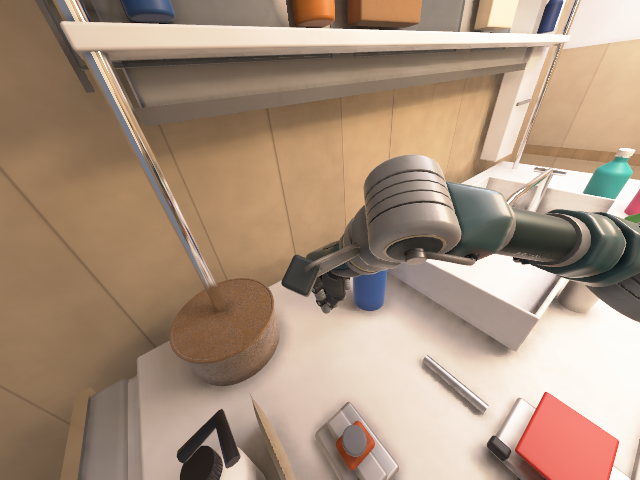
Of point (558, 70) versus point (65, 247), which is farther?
point (558, 70)

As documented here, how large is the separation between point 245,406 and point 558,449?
0.60 metres

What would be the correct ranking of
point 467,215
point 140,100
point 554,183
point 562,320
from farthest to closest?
1. point 554,183
2. point 562,320
3. point 140,100
4. point 467,215

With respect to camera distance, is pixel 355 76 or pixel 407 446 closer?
pixel 407 446

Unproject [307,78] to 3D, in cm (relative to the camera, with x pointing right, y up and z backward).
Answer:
(-3.2, 41.5, -58.9)

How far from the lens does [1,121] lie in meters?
0.44

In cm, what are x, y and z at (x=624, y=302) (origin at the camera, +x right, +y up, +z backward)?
(33.9, -7.0, -25.5)

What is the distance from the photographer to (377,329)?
0.67m

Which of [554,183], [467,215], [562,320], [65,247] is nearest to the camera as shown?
[467,215]

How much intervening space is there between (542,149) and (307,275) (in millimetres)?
2897

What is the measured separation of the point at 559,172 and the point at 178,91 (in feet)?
4.36

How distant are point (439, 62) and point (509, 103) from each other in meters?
0.91

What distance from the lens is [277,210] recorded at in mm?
880

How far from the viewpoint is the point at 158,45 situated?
1.122 feet

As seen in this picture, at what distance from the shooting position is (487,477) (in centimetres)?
40.6

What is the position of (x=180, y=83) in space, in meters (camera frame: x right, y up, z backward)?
(-0.273, 0.306, -0.448)

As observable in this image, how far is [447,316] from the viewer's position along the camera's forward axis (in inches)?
26.81

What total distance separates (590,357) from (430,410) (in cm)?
42.5

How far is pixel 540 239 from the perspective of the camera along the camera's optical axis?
0.675 ft

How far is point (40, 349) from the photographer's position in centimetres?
61.8

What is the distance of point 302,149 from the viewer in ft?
2.75

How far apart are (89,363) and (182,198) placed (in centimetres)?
58.7

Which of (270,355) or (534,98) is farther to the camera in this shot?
(534,98)
